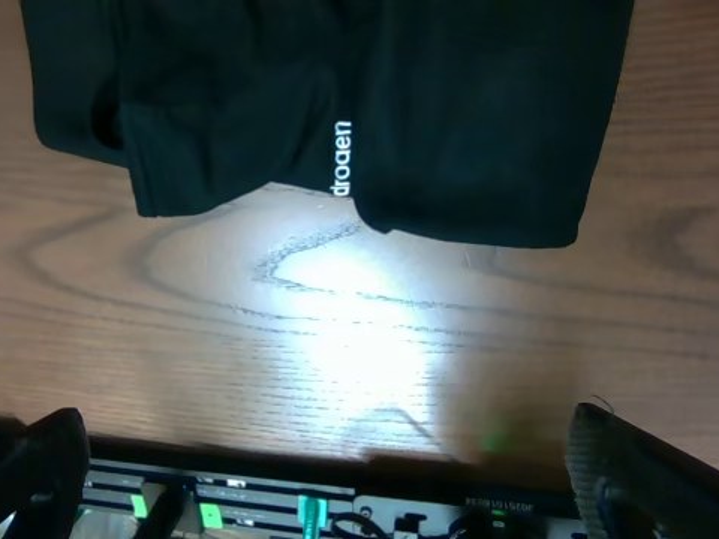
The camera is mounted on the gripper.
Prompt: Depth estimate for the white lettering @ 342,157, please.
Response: 26.9 centimetres

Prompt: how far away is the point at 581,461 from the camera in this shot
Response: 9.4 centimetres

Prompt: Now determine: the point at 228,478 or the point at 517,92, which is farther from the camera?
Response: the point at 228,478

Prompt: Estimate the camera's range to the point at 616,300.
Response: 30.1 centimetres

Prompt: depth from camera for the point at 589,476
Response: 9.1 centimetres

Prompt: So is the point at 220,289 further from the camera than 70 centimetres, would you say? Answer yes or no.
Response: no

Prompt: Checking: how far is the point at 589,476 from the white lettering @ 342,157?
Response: 21.0 centimetres

